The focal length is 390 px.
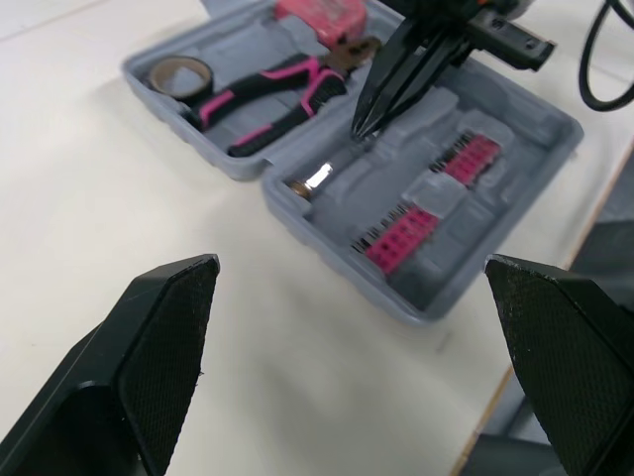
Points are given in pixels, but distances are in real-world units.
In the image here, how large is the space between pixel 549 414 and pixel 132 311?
81 mm

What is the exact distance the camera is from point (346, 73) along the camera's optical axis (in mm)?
268

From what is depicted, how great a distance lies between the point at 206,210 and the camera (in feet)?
0.70

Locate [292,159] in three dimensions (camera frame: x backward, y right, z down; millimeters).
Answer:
(-221, -15, -44)

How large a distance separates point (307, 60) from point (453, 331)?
0.647ft

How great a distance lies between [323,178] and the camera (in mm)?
228

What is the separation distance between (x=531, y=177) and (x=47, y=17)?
368 mm

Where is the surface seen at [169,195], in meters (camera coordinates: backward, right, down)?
(-0.217, -0.084, -0.023)

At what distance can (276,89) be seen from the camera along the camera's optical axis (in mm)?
259

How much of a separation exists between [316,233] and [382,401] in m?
0.08

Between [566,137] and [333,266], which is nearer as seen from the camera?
[333,266]

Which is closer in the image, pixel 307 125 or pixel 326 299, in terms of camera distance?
pixel 326 299

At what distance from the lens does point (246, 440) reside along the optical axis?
158 millimetres

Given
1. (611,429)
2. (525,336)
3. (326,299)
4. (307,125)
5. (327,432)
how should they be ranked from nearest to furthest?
(611,429) < (525,336) < (327,432) < (326,299) < (307,125)

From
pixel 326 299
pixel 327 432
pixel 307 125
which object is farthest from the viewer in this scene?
pixel 307 125

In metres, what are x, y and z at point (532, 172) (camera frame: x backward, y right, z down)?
(-0.248, 0.137, -0.042)

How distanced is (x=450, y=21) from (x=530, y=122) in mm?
109

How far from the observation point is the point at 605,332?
63mm

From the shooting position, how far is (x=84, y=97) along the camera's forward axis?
9.84 inches

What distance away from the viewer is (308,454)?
0.16 meters

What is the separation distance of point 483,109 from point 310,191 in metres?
0.15

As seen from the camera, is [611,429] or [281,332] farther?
[281,332]

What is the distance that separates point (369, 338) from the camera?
0.19 meters
